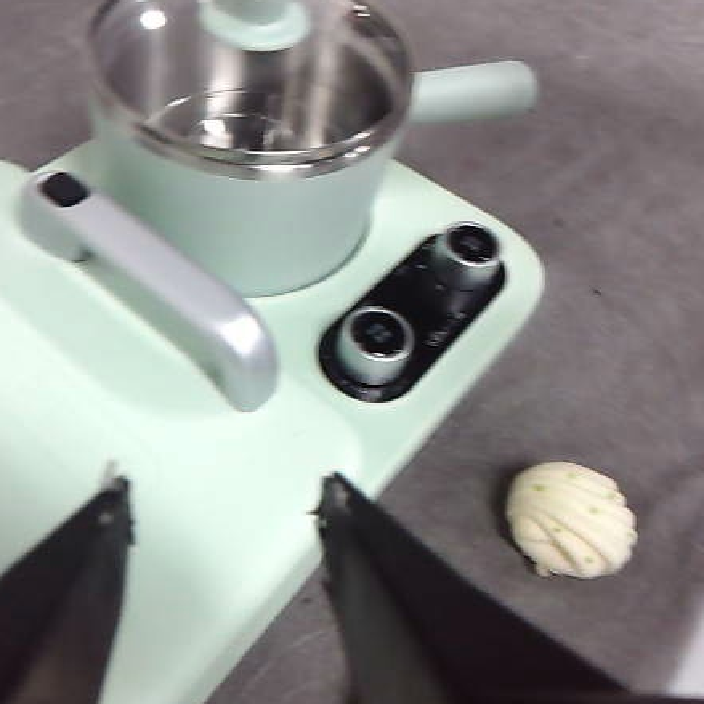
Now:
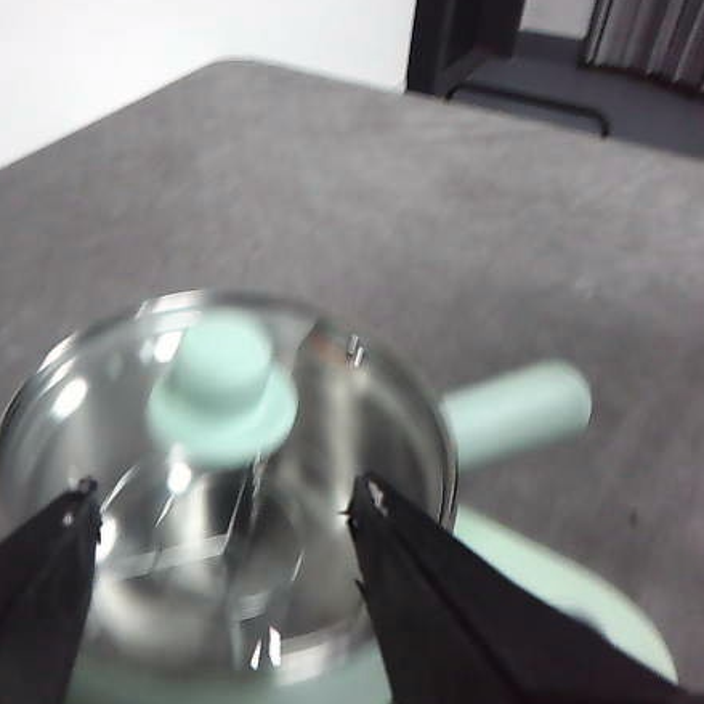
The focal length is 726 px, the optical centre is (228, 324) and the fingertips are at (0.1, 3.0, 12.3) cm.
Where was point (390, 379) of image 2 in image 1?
[383, 46]
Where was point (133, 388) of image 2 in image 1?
[194, 21]
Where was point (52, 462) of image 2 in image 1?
[134, 60]
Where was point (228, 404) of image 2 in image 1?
[259, 11]
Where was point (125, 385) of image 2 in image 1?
[189, 18]
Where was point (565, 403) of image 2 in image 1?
[513, 92]
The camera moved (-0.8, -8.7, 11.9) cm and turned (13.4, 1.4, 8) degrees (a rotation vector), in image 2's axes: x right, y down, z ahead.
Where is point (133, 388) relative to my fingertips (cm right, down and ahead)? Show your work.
Match in image 1: (194, 21)
Lens distortion: small
Without the rotation = (194, 21) rotated by (-13.4, -1.4, -8) degrees = (151, 213)
Shift in y = 213 - 388 = -175 px
Pixels from centre = 213 - 324 = -111 px
Depth = (focal length × move down - pixels from centre × move ahead) / shift = (726 × (-8.7) - (-111) × 11.9) / (-175) = (-6316.2 - (-1320.9)) / (-175) = -4995.3 / (-175) = 28.5 cm
Right of the camera = (x - centre x) × depth / focal length = (133 - 228) × 28.5 / 726 = -3.7 cm
Down from the camera = (y - centre y) × depth / focal length = (388 - 324) × 28.5 / 726 = 2.5 cm
Offset = (right, down, depth) - fingertips = (-3.7, 2.5, 28.5) - (0.1, 3.0, 12.3) = (-3.8, -0.5, 16.2) cm
Between the fingers? no
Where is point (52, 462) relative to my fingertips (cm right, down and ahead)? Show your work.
Match in image 1: (134, 60)
Lens distortion: small
Without the rotation = (134, 60) rotated by (-13.4, -1.4, -8) degrees = (99, 255)
Shift in y = 255 - 462 = -207 px
Pixels from centre = 255 - 324 = -69 px
Depth = (focal length × move down - pixels from centre × move ahead) / shift = (726 × (-8.7) - (-69) × 11.9) / (-207) = (-6316.2 - (-821.1)) / (-207) = -5495.1 / (-207) = 26.5 cm
Right of the camera = (x - centre x) × depth / focal length = (52 - 228) × 26.5 / 726 = -6.4 cm
Down from the camera = (y - centre y) × depth / focal length = (462 - 324) × 26.5 / 726 = 5.0 cm
Offset = (right, down, depth) - fingertips = (-6.4, 5.0, 26.5) - (0.1, 3.0, 12.3) = (-6.5, 2.0, 14.2) cm
Between the fingers? no
